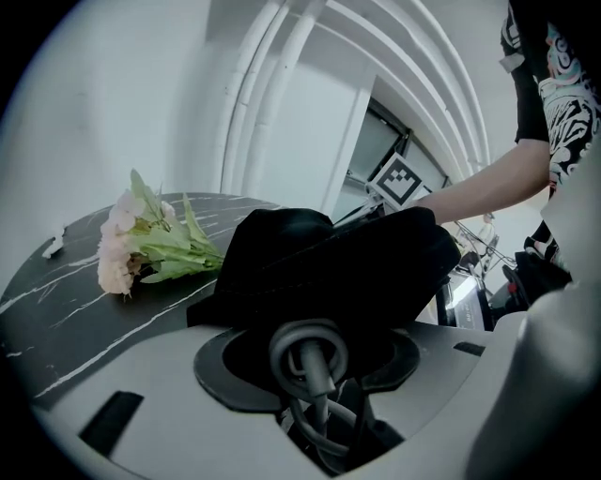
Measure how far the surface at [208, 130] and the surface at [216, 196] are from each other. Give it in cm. roughly 37.4 centimeters
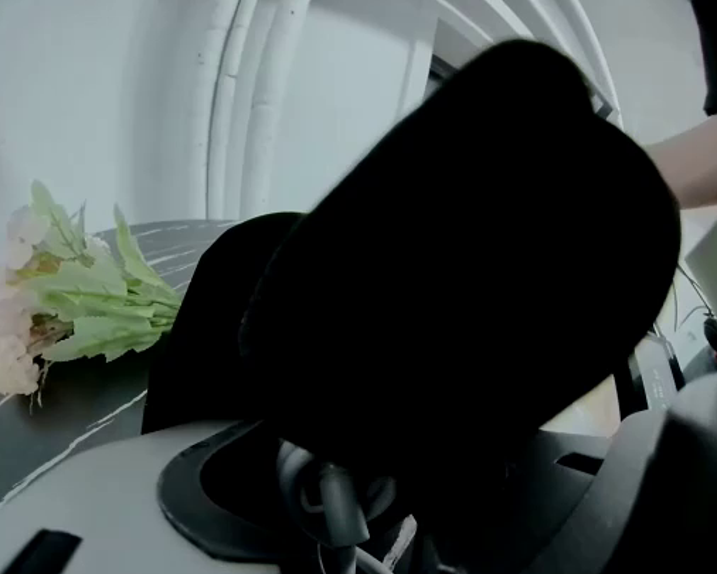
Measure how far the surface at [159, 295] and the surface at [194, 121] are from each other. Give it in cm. roughly 61.1 centimeters
